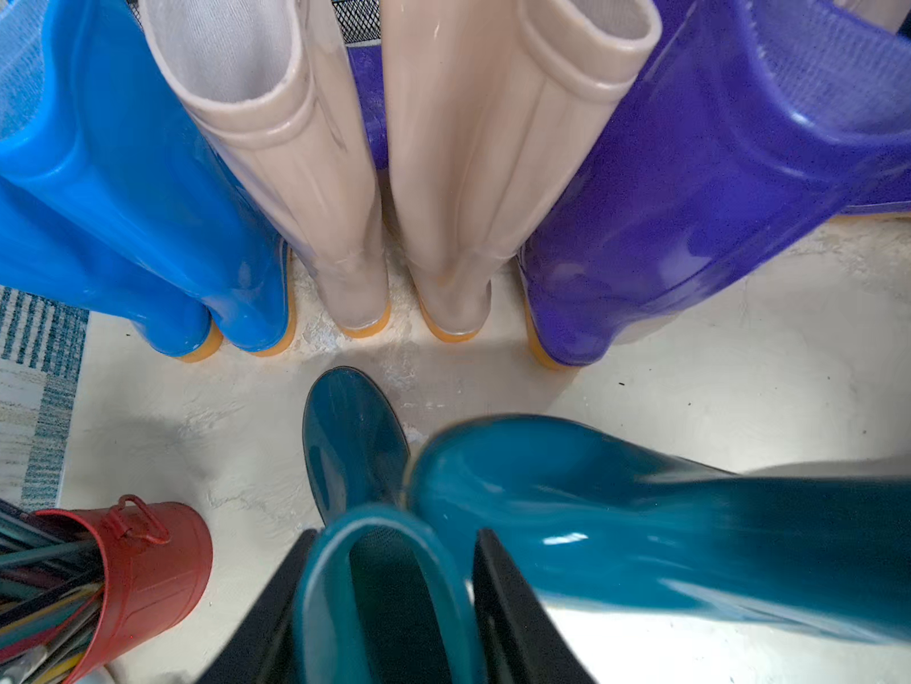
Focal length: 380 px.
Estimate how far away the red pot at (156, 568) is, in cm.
24.4
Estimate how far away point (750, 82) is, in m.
0.111
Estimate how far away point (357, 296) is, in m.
0.308
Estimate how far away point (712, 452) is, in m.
0.317
